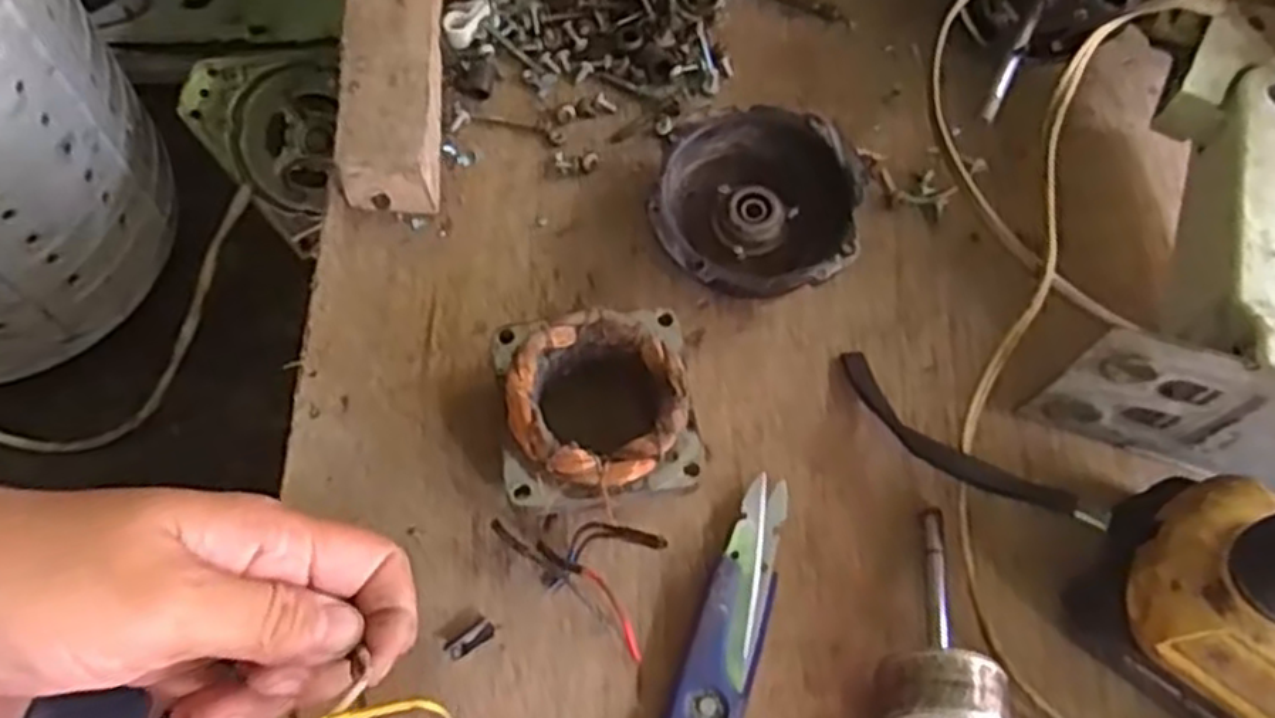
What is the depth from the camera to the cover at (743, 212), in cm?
41.4
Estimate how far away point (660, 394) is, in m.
0.344
